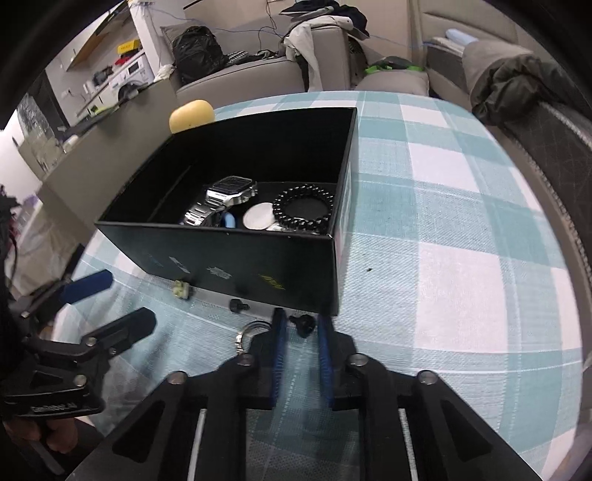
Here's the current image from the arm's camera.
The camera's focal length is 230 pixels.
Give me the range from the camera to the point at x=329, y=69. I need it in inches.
It's about 35.7 inches away.
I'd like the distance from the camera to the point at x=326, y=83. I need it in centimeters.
That's 97.2 centimeters.
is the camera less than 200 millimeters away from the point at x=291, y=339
Yep.
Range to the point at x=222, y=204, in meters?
The depth is 0.170 meters.
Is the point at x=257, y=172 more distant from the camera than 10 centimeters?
Yep.
